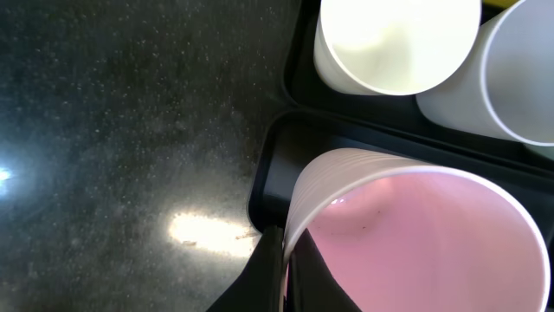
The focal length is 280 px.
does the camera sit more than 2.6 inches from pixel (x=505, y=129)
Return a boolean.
true

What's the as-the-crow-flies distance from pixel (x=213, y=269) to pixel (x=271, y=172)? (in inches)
4 inches

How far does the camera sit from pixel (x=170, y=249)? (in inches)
9 inches

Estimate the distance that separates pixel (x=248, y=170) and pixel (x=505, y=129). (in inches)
6 inches

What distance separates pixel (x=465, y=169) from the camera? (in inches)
9 inches

